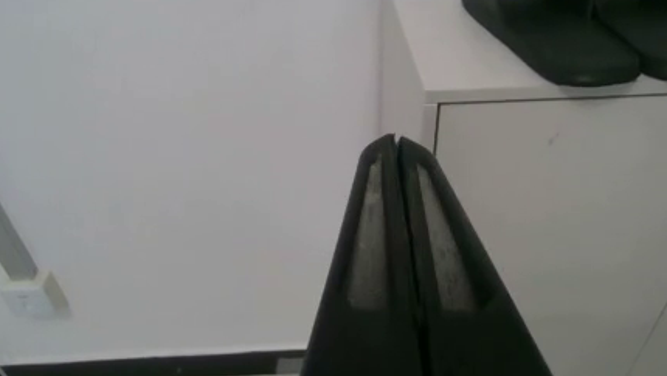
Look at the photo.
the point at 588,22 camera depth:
325 mm.
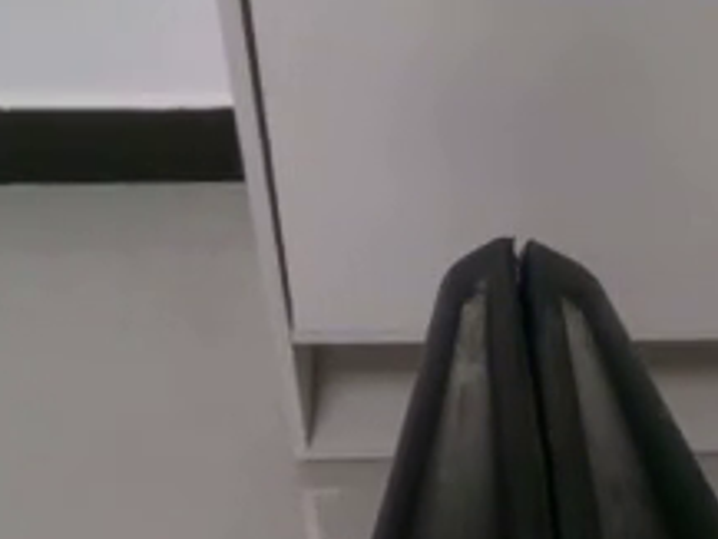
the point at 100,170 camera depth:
715 mm.
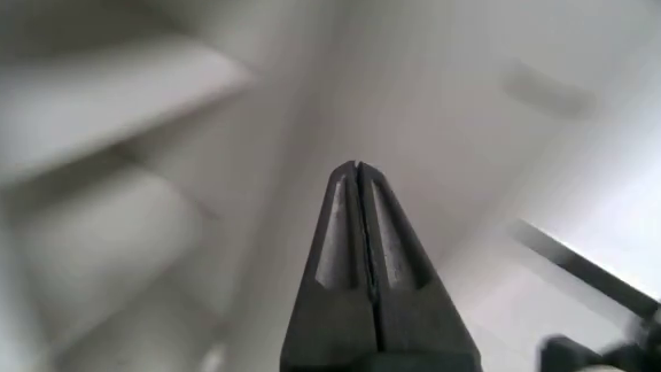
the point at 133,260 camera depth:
223 mm.
